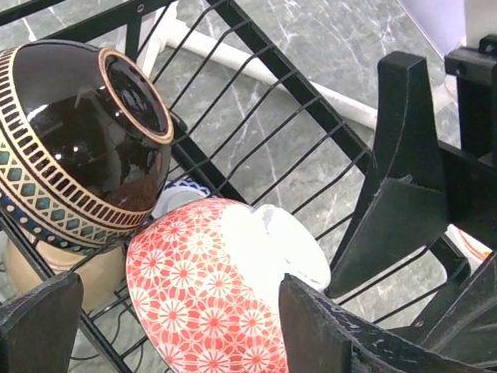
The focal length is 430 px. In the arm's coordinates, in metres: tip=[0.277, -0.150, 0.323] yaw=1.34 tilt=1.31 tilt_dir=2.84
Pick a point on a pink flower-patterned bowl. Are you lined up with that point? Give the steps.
Pink flower-patterned bowl: at (214, 256)
Going straight down, the gripper lands at: (160, 304)
Error right in the picture ≈ 0.020 m
Error up in the picture ≈ 0.019 m
Picture right, in the arm's axes = (cos(yaw), sin(yaw)) = (cos(1.34), sin(1.34)) = (0.229, 0.973)
Picture up, in the arm's axes = (-sin(yaw), cos(yaw)) = (-0.973, 0.229)
Move = error right × picture right + error up × picture up = 0.020 × (0.229, 0.973) + 0.019 × (-0.973, 0.229) = (-0.014, 0.024) m
New position = tip + move = (0.277, -0.150) + (-0.014, 0.024) = (0.263, -0.126) m
Distance to move = √((-0.014)² + 0.024²) = 0.028 m
Lined up (within 0.02 m)? 0.028 ≥ 0.02, so no
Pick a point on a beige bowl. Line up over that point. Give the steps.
Beige bowl: at (102, 271)
Going straight down, the gripper lands at: (160, 304)
Error right in the picture ≈ -0.022 m
Error up in the picture ≈ 0.075 m
Picture right, in the arm's axes = (cos(yaw), sin(yaw)) = (cos(1.34), sin(1.34)) = (0.229, 0.973)
Picture up, in the arm's axes = (-sin(yaw), cos(yaw)) = (-0.973, 0.229)
Move = error right × picture right + error up × picture up = -0.022 × (0.229, 0.973) + 0.075 × (-0.973, 0.229) = (-0.078, -0.004) m
New position = tip + move = (0.277, -0.150) + (-0.078, -0.004) = (0.199, -0.154) m
Distance to move = √((-0.078)² + (-0.004)²) = 0.078 m
Lined up to begin with (within 0.02 m)? 0.078 ≥ 0.02, so no
